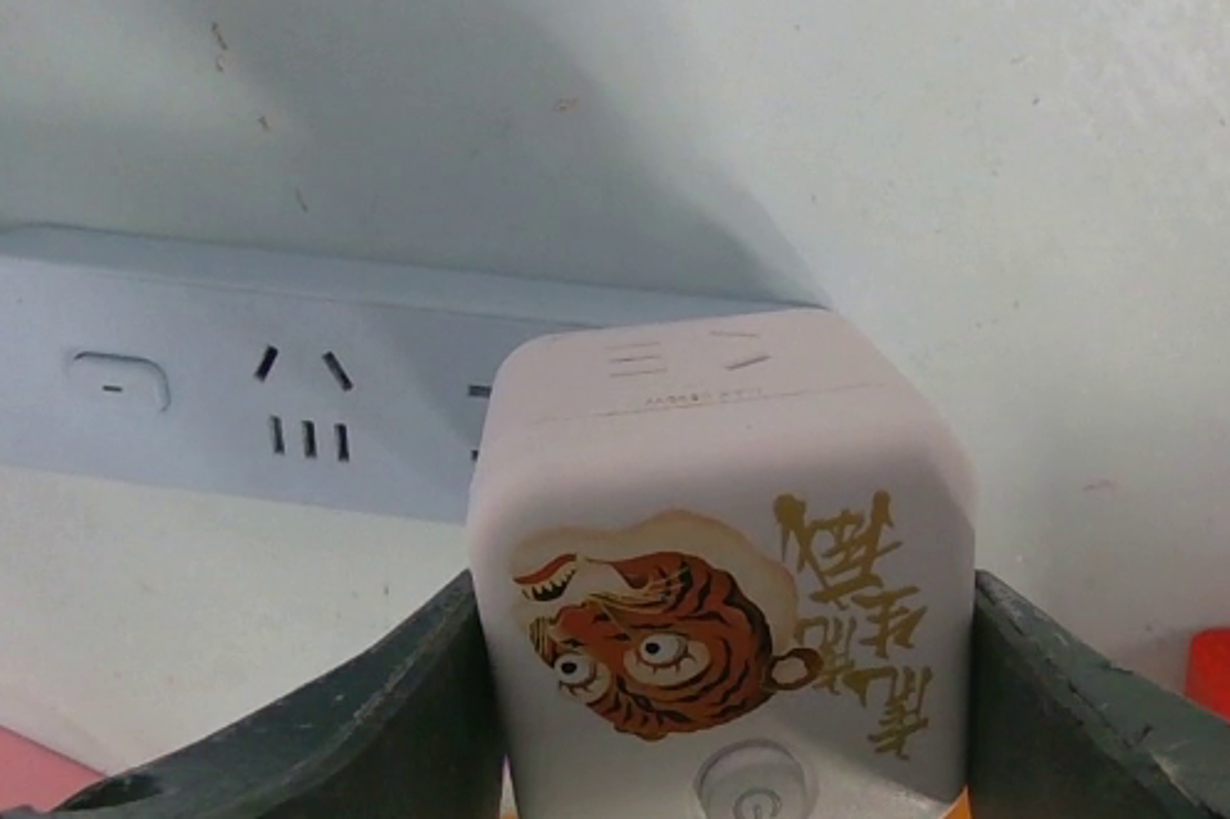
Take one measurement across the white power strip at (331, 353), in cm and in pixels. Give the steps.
True size ≈ 4.7 cm
Opposite edges: (316, 503), (342, 260)
Size in the image = √((342 - 316)² + (503 - 260)²) = 244 px
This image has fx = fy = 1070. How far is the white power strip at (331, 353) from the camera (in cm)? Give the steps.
Depth = focal length × true size / size in the image = 1070 × 4.7 / 244 = 20.6 cm
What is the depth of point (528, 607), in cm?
11.5
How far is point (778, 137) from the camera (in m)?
0.194
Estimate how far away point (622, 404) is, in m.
0.127
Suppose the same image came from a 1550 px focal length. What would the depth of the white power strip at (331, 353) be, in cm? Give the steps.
Depth = focal length × true size / size in the image = 1550 × 4.7 / 244 = 29.9 cm
